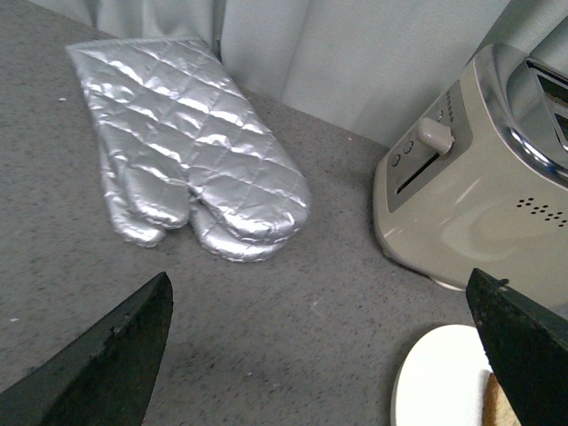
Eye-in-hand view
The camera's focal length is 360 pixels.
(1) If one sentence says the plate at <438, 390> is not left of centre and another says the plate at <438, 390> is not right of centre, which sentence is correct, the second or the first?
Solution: The first
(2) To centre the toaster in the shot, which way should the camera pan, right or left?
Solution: Right
